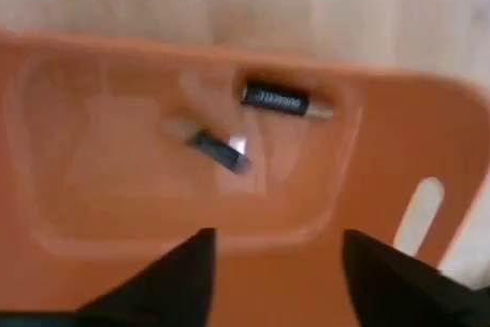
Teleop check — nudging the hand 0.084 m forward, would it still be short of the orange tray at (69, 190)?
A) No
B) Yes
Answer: A) No
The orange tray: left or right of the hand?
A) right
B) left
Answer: B) left
